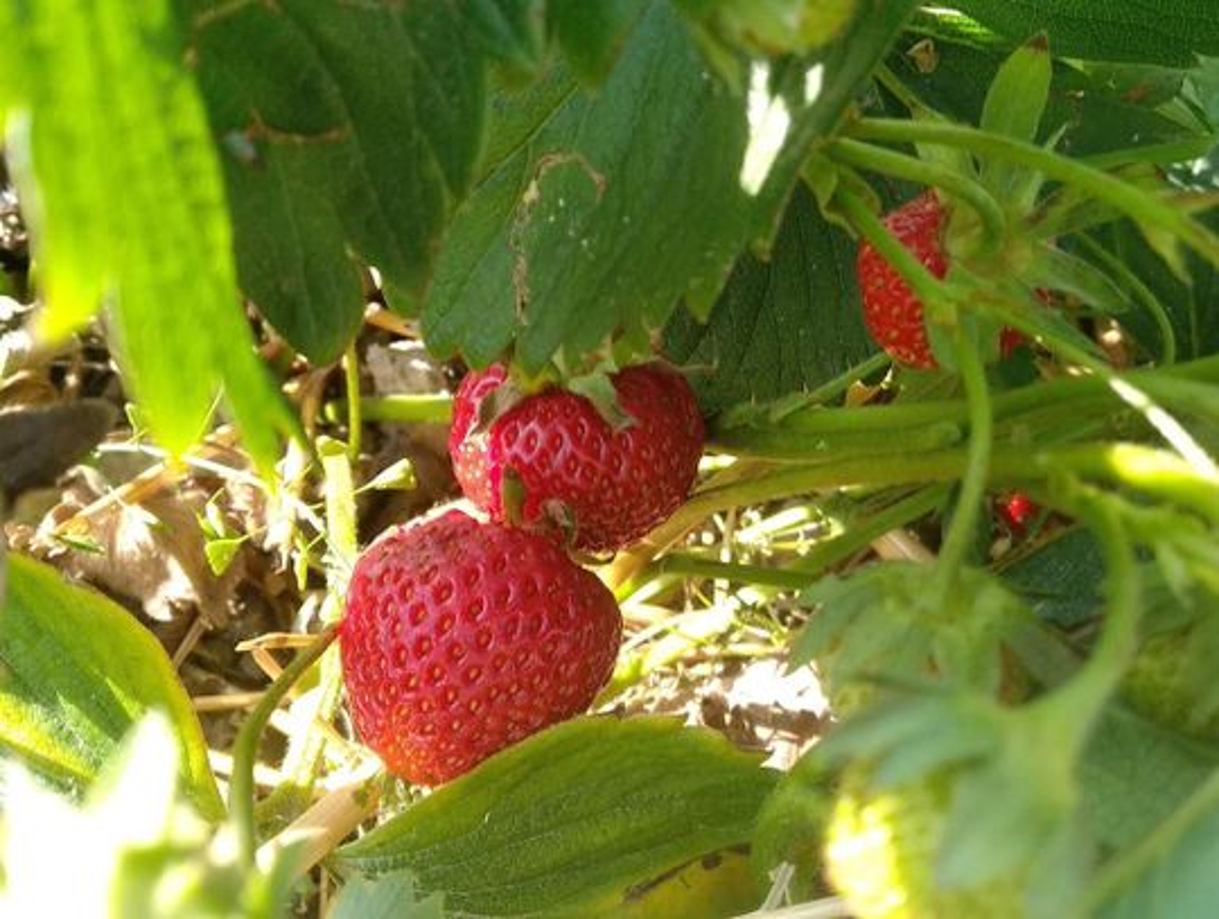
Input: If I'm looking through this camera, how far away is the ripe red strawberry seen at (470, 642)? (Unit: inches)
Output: 14
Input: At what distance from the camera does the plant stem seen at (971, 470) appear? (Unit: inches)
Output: 12
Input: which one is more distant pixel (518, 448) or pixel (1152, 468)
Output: pixel (518, 448)
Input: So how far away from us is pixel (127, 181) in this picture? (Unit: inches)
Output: 10
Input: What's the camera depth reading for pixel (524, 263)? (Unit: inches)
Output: 14
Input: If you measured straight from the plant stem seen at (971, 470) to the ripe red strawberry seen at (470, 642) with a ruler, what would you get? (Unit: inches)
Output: 3
